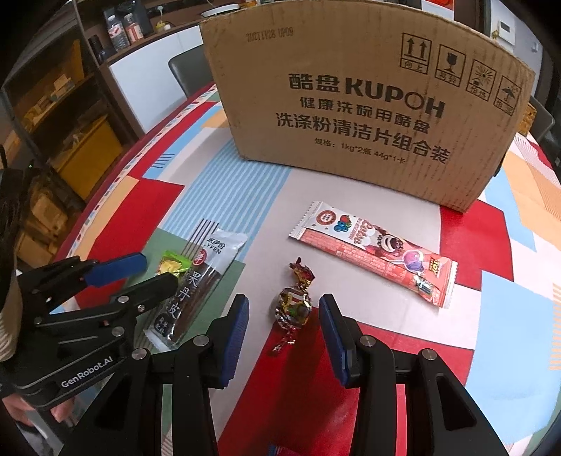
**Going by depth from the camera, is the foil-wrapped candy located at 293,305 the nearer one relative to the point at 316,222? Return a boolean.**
True

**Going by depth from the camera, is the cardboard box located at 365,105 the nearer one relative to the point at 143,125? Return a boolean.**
True

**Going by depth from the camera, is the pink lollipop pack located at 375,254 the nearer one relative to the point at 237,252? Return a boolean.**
True

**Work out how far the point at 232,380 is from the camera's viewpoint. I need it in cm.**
11.7 cm.

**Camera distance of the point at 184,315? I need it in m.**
0.129 m.

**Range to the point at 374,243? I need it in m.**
0.139 m.

